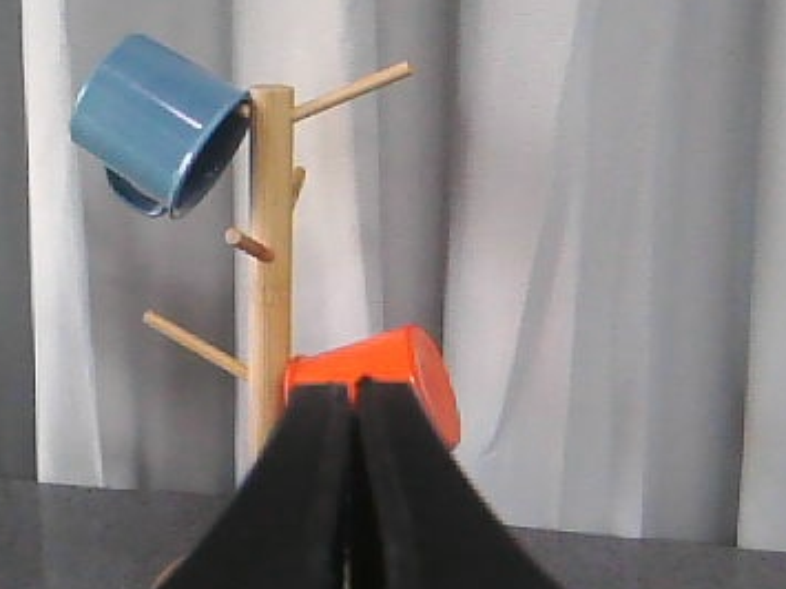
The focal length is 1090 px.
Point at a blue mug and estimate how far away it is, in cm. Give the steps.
Position in the image: (164, 122)
Opposite edges: (87, 85), (222, 169)
Apparent size = sqrt((222 - 87)^2 + (169 - 85)^2) = 159 px
Actual size ≈ 8.0 cm
Depth = focal length * actual size / apparent size = 1090 * 8.0 / 159 = 54.8 cm
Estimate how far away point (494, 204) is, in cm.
64.6
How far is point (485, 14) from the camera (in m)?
0.622
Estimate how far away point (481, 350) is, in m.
0.672
